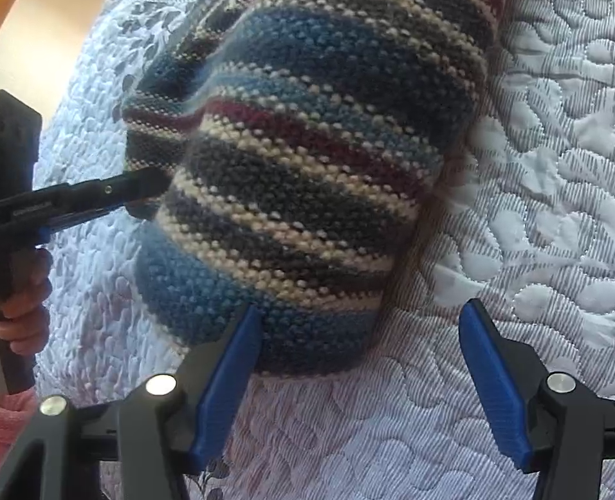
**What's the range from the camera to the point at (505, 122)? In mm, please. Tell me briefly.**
I'd estimate 168 mm.

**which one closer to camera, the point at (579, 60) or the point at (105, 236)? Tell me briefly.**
The point at (579, 60).

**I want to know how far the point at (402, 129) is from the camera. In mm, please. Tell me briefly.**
Somewhere near 139 mm.

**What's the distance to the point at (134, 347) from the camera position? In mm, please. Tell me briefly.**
Its depth is about 321 mm.

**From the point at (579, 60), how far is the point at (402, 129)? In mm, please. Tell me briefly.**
109 mm or so.

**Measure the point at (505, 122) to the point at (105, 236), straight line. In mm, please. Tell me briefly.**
Approximately 365 mm.

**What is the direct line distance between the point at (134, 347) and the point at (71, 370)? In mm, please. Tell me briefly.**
Around 130 mm.

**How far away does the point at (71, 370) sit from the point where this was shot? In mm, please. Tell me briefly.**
Roughly 369 mm from the viewpoint.

